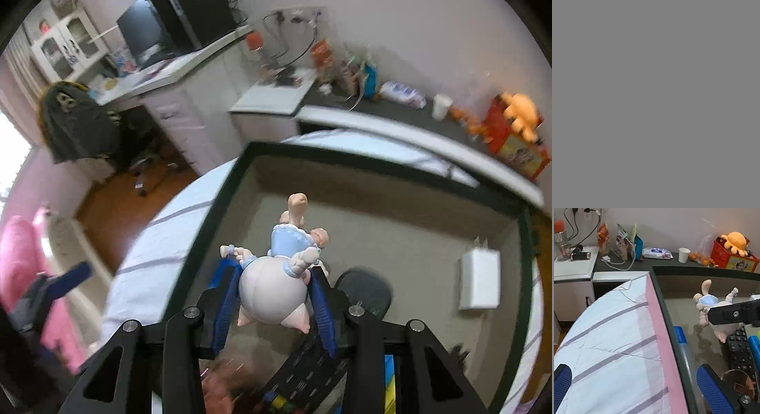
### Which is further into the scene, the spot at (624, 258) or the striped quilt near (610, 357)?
The spot at (624, 258).

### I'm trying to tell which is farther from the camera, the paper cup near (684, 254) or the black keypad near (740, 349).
The paper cup.

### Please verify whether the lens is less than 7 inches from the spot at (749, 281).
No.

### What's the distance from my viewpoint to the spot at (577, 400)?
Approx. 5.7 inches.

